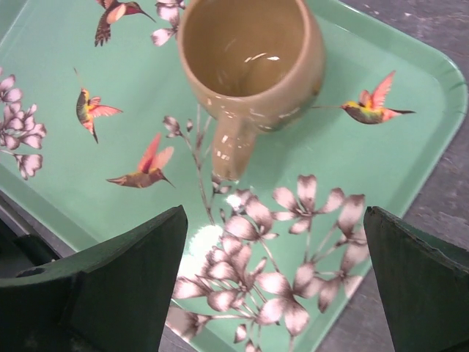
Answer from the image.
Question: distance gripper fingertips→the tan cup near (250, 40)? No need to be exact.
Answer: 169mm

